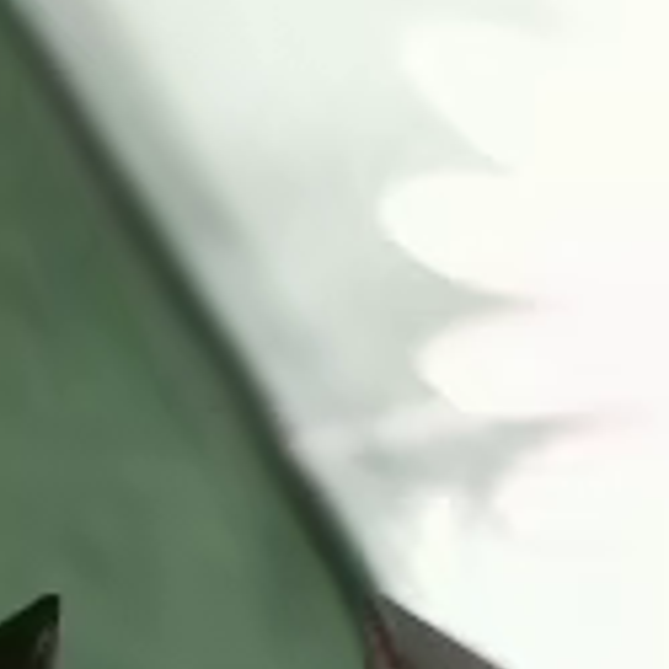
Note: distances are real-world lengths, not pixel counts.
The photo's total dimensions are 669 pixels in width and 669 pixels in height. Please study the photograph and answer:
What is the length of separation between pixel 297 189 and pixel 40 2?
0.158 ft

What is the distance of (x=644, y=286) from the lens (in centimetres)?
15.9

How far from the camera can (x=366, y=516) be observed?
19.9cm

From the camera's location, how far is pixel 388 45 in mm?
162

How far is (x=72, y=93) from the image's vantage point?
0.612 feet

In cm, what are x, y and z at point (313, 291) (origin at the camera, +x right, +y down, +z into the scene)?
(-0.3, -0.6, 18.5)

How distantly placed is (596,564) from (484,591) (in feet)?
0.07

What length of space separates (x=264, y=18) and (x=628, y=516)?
85 millimetres

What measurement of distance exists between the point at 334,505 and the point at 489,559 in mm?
26

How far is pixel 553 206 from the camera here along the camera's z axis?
0.525 feet

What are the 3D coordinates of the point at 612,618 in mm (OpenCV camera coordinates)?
(41, 42, 186)

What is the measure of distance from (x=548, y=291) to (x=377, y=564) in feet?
0.20

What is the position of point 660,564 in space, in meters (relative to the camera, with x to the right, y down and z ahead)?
(0.046, 0.033, 0.178)

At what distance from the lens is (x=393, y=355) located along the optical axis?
18.3 centimetres

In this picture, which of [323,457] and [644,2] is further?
[323,457]

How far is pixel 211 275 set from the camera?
191mm

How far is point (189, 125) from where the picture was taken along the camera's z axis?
0.18 metres

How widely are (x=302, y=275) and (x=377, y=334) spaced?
0.01m

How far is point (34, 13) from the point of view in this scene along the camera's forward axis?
18.3 centimetres
